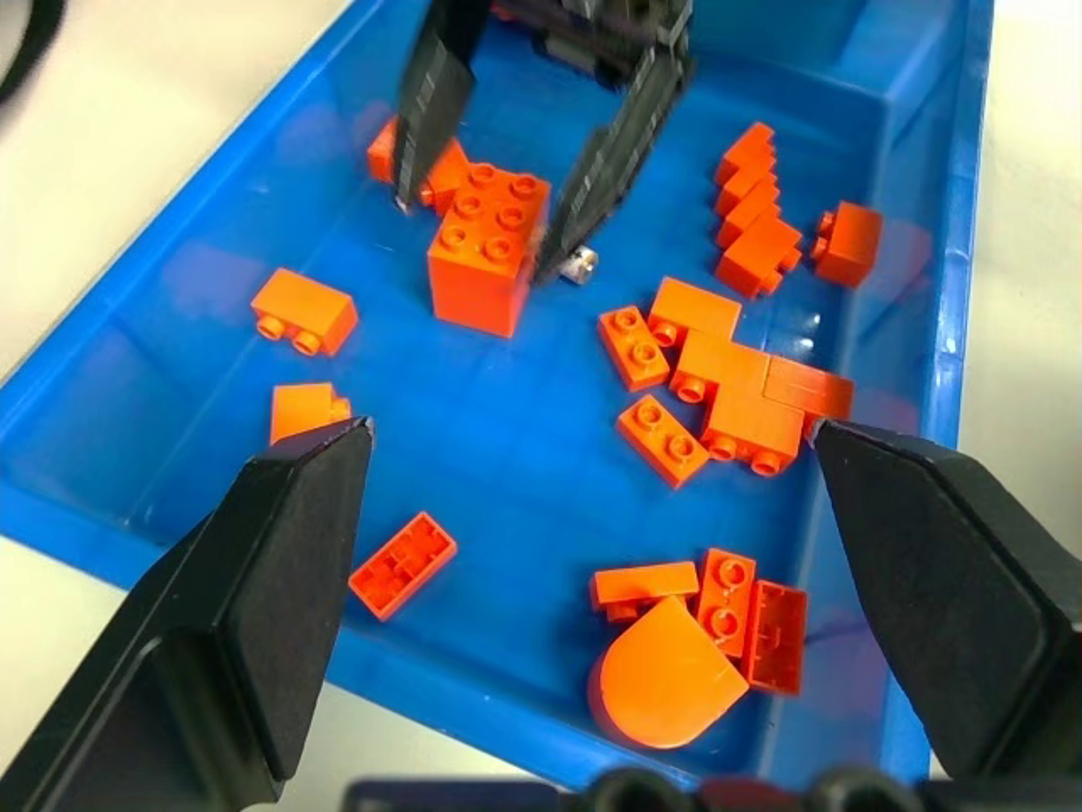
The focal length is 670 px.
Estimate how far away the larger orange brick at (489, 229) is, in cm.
22.3
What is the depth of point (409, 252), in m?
0.248
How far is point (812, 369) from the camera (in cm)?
22.0
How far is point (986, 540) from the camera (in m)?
0.064
